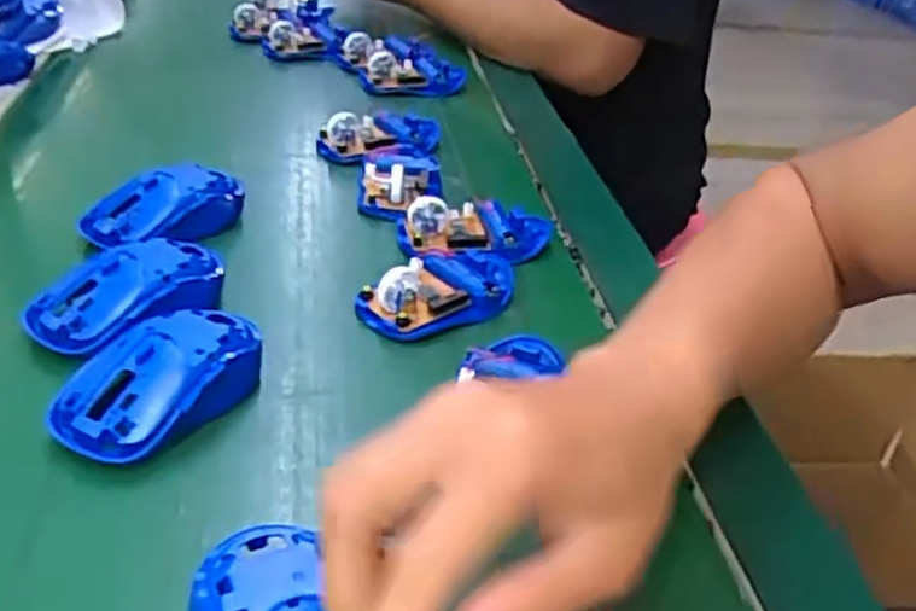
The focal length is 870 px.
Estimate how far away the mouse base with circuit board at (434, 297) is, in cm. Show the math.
Opposite edges: (356, 317), (513, 271)
True size ≈ 9.5 cm
Size in the image = √((513 − 356)² + (317 − 271)²) = 164 px
Distance = focal length × true size ÷ size in the image = 870 × 9.5 ÷ 164 = 50.4 cm
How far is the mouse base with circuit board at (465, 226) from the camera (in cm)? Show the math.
Opposite edges: (398, 223), (552, 236)
True size ≈ 10.2 cm
Size in the image = √((552 − 398)² + (236 − 223)²) = 155 px
Distance = focal length × true size ÷ size in the image = 870 × 10.2 ÷ 155 = 57.3 cm
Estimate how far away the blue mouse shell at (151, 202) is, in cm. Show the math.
Opposite edges: (82, 216), (244, 203)
True size ≈ 10.4 cm
Size in the image = √((244 − 82)² + (216 − 203)²) = 163 px
Distance = focal length × true size ÷ size in the image = 870 × 10.4 ÷ 163 = 55.5 cm
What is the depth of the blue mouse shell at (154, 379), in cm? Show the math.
Opposite edges: (54, 441), (254, 325)
True size ≈ 10.9 cm
Size in the image = √((254 − 54)² + (441 − 325)²) = 231 px
Distance = focal length × true size ÷ size in the image = 870 × 10.9 ÷ 231 = 41.1 cm
